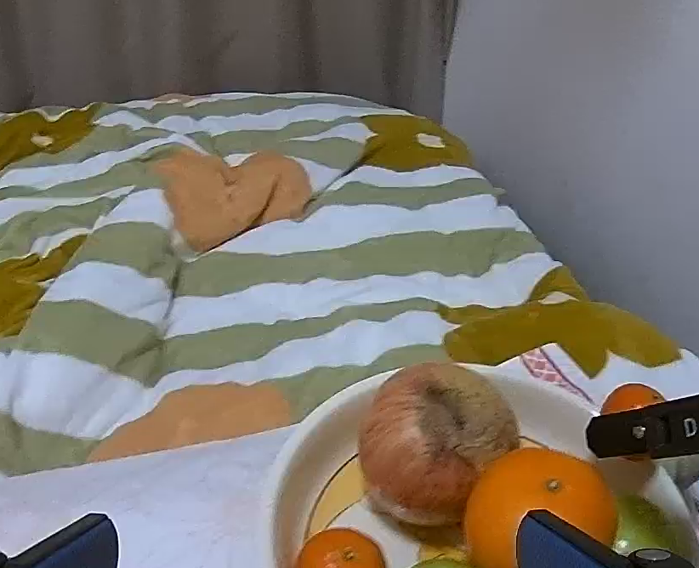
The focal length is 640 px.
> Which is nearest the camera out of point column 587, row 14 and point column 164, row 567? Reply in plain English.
Between point column 587, row 14 and point column 164, row 567, the one that comes first in depth is point column 164, row 567.
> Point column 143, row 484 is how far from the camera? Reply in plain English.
The z-distance from the camera to point column 143, row 484 is 0.290 m.
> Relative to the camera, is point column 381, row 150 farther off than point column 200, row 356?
Yep
